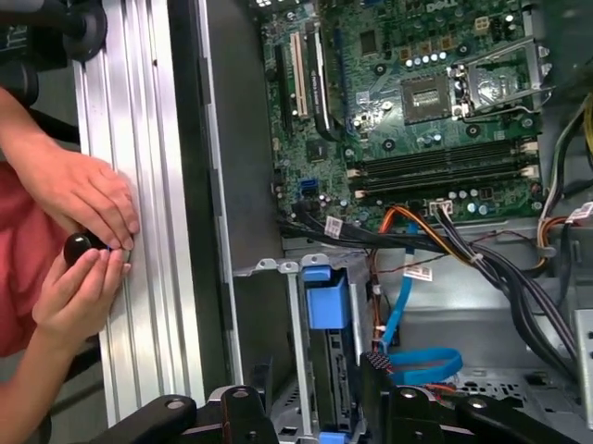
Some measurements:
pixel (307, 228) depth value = 32.7 cm.
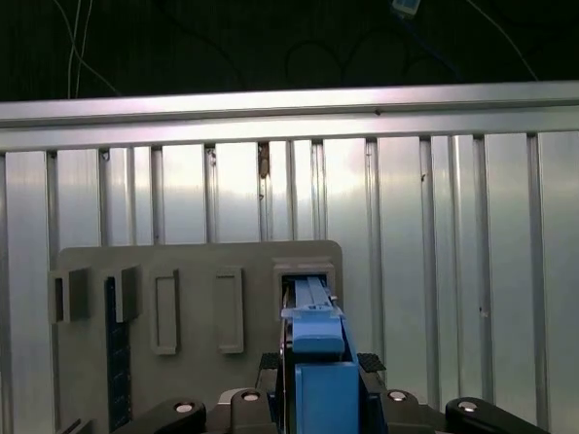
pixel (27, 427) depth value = 28.4 cm.
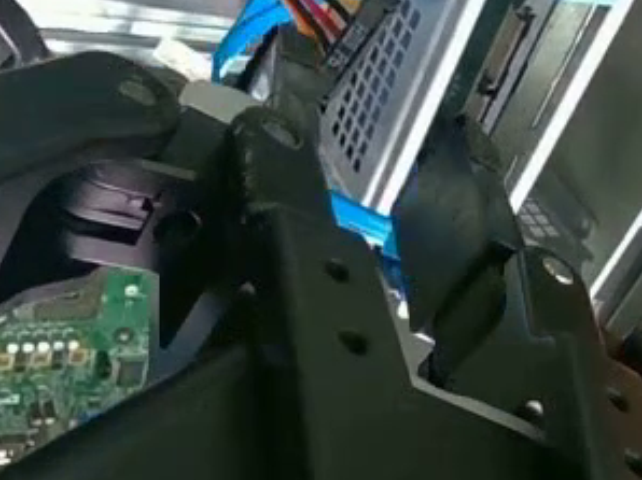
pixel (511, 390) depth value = 10.7 cm.
